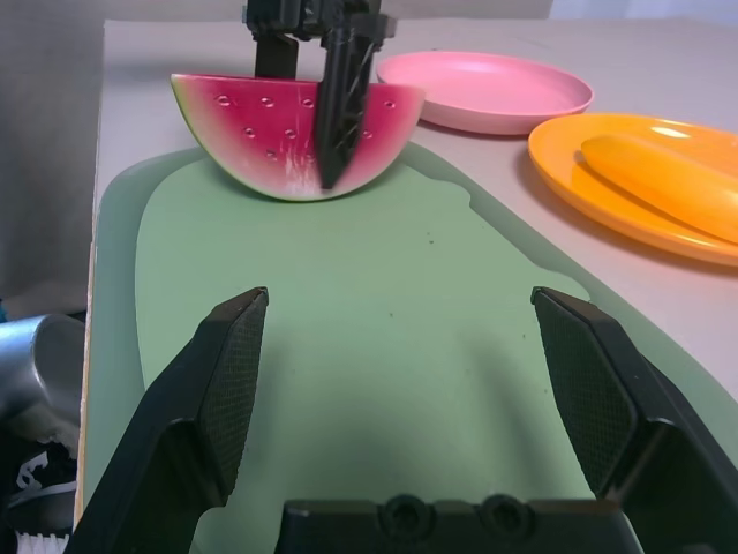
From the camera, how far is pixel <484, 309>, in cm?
20.8cm.
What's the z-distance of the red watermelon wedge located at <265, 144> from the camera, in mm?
253mm.
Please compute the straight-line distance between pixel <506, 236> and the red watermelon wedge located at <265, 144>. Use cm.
14.4cm.
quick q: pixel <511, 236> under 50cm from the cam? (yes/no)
Yes.
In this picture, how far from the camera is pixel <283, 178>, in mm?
263mm.
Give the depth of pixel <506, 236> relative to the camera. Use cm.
25.4cm.
